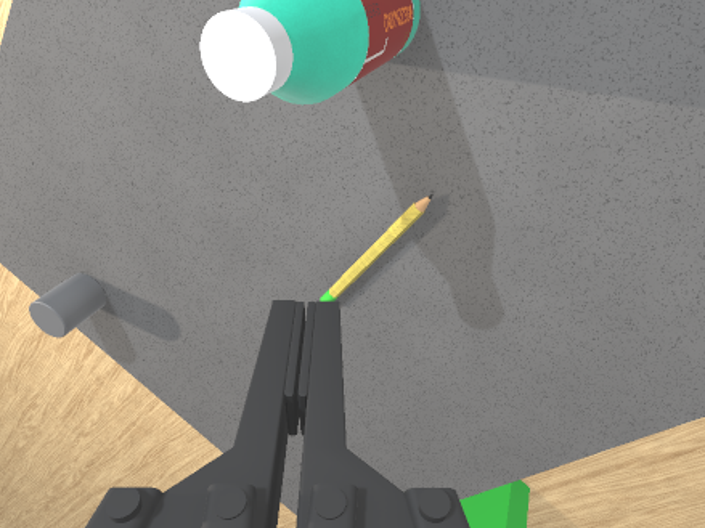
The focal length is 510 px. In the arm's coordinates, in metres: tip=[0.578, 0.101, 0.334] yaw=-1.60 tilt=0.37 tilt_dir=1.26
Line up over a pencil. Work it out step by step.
Pencil: pixel (378, 249)
Where the gripper would land: (474, 86)
Error right in the picture ≈ -0.053 m
Error up in the picture ≈ -0.120 m
Picture right, in the arm's axes = (cos(yaw), sin(yaw)) = (cos(-1.60), sin(-1.60)) = (-0.029, -1.000)
Picture up, in the arm's axes = (-sin(yaw), cos(yaw)) = (1.000, -0.029)
Move = error right × picture right + error up × picture up = -0.053 × (-0.029, -1.000) + (-0.120) × (1.000, -0.029) = (-0.118, 0.056) m
Goal = tip + move = (0.578, 0.101) + (-0.118, 0.056) = (0.460, 0.157) m
Distance to move = √((-0.118)² + 0.056²) = 0.131 m
Lined up already (within 0.02 m)? 0.131 ≥ 0.02, so no
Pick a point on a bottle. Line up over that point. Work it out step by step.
Bottle: pixel (310, 29)
Where the gripper would land: (474, 86)
Error right in the picture ≈ -0.047 m
Error up in the picture ≈ 0.043 m
Picture right, in the arm's axes = (cos(yaw), sin(yaw)) = (cos(-1.60), sin(-1.60)) = (-0.029, -1.000)
Picture up, in the arm's axes = (-sin(yaw), cos(yaw)) = (1.000, -0.029)
Move = error right × picture right + error up × picture up = -0.047 × (-0.029, -1.000) + 0.043 × (1.000, -0.029) = (0.044, 0.046) m
Goal = tip + move = (0.578, 0.101) + (0.044, 0.046) = (0.622, 0.147) m
Distance to move = √(0.044² + 0.046²) = 0.064 m
Lined up already (within 0.02 m)? 0.064 ≥ 0.02, so no
